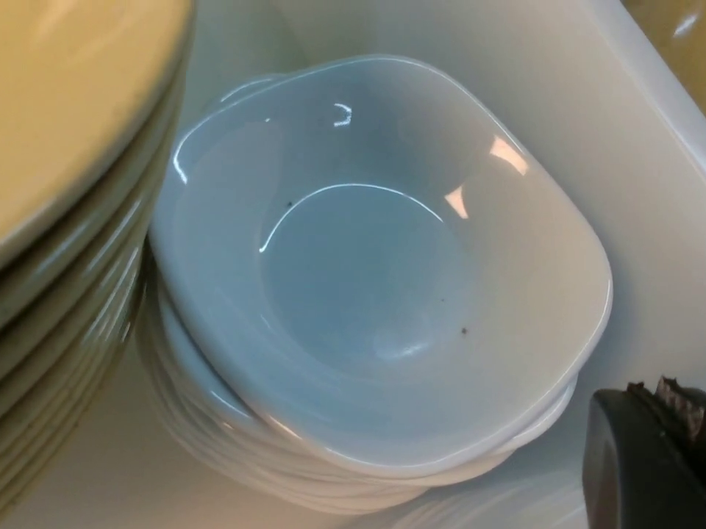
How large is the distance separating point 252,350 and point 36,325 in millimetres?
76

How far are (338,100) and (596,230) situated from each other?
0.308 ft

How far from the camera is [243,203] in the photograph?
195 mm

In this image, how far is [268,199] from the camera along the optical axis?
0.20 meters

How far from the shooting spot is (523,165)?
0.693ft

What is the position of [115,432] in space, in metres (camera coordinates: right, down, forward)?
(-0.073, 0.052, 0.212)

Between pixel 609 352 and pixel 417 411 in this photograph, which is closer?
pixel 417 411

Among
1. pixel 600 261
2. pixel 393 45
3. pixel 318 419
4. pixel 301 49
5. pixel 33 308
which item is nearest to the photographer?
pixel 33 308

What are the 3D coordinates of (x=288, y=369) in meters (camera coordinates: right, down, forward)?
(-0.016, 0.027, 0.171)

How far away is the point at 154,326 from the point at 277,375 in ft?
0.11

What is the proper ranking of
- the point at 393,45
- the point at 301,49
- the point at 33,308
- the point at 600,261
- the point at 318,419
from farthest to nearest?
1. the point at 301,49
2. the point at 393,45
3. the point at 600,261
4. the point at 318,419
5. the point at 33,308

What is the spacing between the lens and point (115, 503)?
0.20 m

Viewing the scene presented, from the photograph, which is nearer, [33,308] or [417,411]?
[33,308]

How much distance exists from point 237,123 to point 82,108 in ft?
0.37

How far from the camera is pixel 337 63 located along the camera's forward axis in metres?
0.21

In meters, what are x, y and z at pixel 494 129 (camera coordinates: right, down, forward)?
(0.046, -0.044, 0.215)

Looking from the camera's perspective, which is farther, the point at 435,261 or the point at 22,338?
the point at 435,261

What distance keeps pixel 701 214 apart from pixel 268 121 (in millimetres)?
130

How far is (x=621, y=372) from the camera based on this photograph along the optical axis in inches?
8.37

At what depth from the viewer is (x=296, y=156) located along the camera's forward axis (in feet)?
0.69

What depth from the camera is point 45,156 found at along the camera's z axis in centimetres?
8.2

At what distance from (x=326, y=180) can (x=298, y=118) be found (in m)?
0.02

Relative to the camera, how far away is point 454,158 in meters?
0.22
